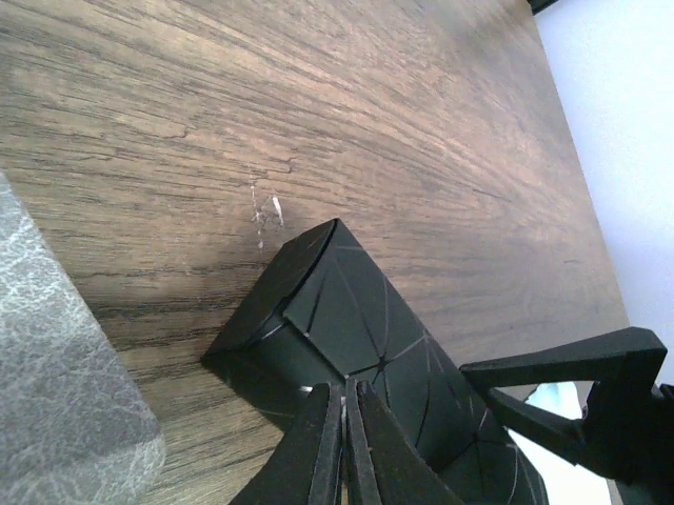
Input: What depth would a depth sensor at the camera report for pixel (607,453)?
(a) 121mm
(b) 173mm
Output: b
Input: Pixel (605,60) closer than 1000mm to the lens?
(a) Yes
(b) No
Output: a
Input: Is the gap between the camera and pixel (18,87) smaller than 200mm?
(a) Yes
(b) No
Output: a
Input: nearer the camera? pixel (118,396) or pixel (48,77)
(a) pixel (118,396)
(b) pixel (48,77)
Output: a
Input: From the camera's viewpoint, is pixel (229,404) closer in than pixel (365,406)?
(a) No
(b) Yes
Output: a
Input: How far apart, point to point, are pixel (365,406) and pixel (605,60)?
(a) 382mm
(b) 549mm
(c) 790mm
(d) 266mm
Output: c
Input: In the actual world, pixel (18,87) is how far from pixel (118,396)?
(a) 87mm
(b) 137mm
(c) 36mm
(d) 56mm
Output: a
